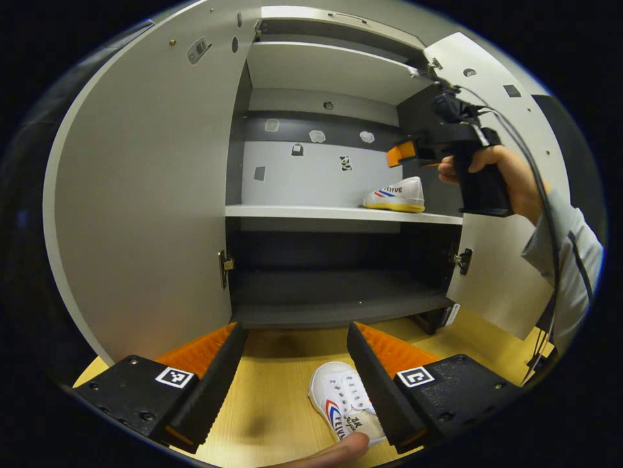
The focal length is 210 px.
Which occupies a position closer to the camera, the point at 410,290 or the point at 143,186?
the point at 143,186

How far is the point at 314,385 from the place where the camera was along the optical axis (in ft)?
0.799

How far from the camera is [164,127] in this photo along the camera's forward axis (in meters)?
0.100

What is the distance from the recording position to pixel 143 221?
0.097 meters

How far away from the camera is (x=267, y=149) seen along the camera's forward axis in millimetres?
514

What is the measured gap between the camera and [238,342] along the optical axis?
12.6 centimetres

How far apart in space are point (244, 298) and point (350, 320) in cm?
19.6

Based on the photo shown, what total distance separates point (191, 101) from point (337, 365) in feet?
1.452

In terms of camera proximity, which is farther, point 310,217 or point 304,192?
point 304,192

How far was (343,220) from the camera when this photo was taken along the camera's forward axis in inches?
22.08

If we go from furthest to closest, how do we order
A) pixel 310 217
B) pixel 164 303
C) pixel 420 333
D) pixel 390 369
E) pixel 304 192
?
pixel 304 192 > pixel 420 333 > pixel 310 217 > pixel 164 303 > pixel 390 369

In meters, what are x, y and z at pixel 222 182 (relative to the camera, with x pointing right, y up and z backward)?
(-0.117, 0.079, -0.249)

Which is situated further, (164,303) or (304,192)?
(304,192)

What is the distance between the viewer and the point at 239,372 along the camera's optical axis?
27.6 cm

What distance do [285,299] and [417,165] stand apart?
1.728 ft

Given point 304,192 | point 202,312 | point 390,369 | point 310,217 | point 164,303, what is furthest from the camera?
point 304,192

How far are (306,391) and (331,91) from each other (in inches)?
33.29

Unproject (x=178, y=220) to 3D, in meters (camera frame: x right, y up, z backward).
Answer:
(-0.107, 0.014, -0.144)

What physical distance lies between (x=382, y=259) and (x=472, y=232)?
12.43 inches

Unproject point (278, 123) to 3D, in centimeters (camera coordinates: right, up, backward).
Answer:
(-8.5, 35.5, -50.3)

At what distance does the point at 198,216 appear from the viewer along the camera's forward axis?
0.597ft

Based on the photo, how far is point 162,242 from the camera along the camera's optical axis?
120mm

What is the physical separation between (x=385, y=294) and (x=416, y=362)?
33.6cm
